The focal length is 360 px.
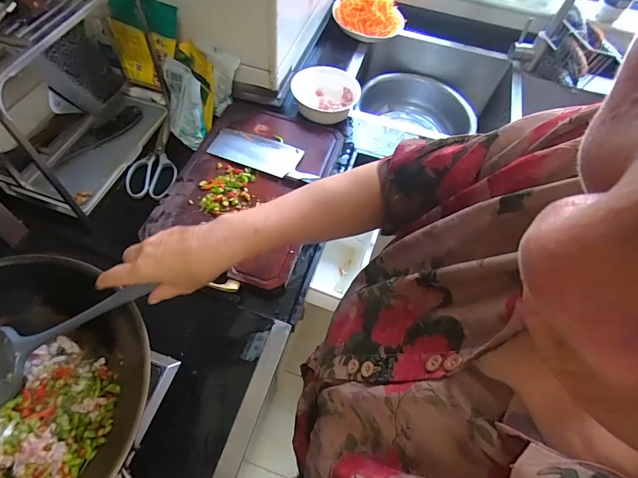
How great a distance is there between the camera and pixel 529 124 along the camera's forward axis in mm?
295

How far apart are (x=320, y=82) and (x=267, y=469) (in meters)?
1.130

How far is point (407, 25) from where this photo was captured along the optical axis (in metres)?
1.041

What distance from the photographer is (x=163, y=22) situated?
66.8 cm

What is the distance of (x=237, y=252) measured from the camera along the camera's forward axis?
1.197 feet

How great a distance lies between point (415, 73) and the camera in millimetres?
1091

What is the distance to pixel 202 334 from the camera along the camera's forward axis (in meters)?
0.677

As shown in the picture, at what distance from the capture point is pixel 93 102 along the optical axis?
0.632 m

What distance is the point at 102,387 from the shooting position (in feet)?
1.465

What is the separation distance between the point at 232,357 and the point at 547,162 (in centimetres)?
60.0

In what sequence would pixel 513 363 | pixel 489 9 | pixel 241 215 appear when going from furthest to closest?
1. pixel 489 9
2. pixel 241 215
3. pixel 513 363

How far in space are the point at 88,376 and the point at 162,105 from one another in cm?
59.6

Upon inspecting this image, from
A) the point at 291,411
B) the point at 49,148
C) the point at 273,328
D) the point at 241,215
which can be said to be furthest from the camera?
the point at 291,411

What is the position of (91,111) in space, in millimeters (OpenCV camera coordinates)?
(-407, -228, 631)

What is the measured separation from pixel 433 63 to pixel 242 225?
95.2 centimetres

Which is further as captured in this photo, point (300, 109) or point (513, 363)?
point (300, 109)

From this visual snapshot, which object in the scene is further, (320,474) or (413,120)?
(413,120)

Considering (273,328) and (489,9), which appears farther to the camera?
(489,9)

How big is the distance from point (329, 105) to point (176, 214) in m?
0.417

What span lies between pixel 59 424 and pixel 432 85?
1159mm

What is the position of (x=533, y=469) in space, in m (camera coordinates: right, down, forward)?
(0.088, 0.096, 0.155)

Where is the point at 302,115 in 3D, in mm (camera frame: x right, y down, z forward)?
(-37, -271, 802)

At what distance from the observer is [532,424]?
0.192 metres
